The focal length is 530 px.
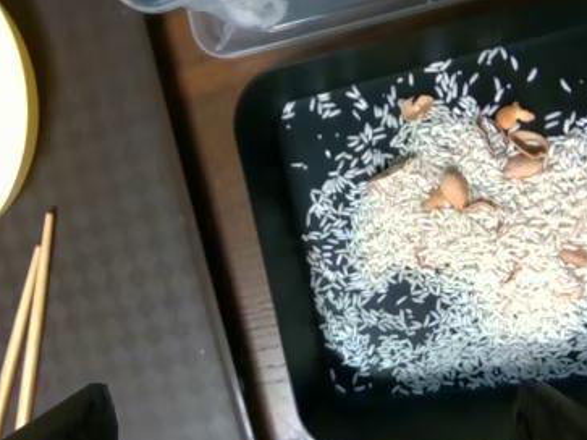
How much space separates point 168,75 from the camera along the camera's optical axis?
0.30m

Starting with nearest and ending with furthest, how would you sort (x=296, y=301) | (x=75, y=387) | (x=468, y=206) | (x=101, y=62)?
(x=468, y=206) < (x=296, y=301) < (x=101, y=62) < (x=75, y=387)

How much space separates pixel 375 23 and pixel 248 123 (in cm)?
8.0

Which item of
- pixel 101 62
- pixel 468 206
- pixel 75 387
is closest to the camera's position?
pixel 468 206

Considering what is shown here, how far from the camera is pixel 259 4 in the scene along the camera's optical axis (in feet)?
0.83

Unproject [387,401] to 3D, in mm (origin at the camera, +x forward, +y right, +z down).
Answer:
(281, 51, 99)

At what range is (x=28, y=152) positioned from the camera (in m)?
0.31

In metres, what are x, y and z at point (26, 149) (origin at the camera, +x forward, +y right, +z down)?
(0.309, -0.155, -0.041)

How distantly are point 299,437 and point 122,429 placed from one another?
11.5cm

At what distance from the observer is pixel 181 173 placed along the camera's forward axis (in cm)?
29.4

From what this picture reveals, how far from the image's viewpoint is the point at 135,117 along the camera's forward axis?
0.30m

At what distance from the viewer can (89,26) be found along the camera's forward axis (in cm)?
30.1

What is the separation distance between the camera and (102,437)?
0.09 meters

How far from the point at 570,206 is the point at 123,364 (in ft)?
0.87

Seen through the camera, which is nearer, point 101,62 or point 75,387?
point 101,62

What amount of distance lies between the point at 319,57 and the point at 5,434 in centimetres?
31.7

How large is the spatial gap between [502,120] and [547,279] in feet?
0.26

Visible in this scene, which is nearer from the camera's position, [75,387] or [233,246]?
[233,246]

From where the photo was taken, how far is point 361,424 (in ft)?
0.89

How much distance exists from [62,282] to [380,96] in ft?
0.72

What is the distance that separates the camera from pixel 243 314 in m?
0.30

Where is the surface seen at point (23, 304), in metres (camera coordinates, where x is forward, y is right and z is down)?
(0.334, -0.172, 0.054)
